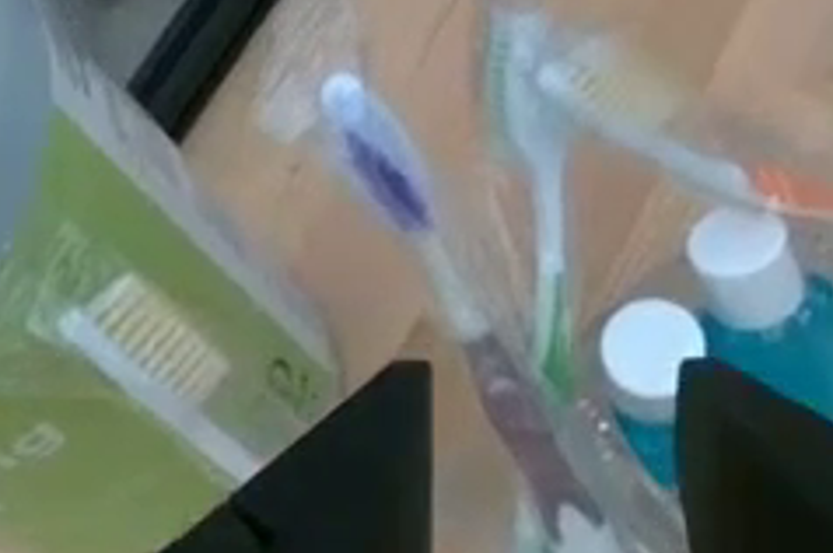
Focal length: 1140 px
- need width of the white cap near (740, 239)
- Around 21 mm across.
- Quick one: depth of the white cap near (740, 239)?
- The camera is 254 mm from the white cap near (740, 239).
